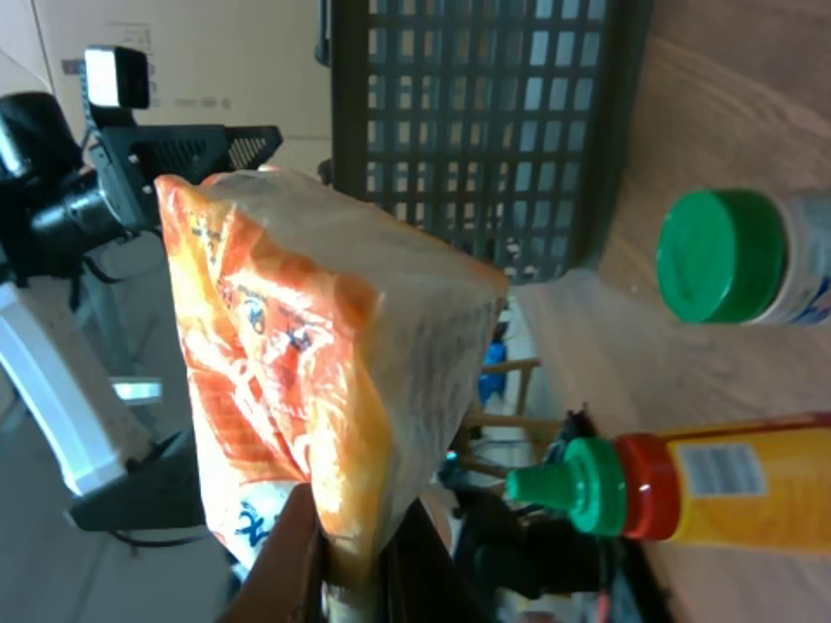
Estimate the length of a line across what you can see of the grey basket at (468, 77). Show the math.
True size ≈ 26.9 cm
Opposite edges: (333, 141), (622, 141)
Size in the image = 622 − 333 = 289 px
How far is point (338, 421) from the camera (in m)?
0.065
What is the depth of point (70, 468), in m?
0.463
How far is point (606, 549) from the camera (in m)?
0.490
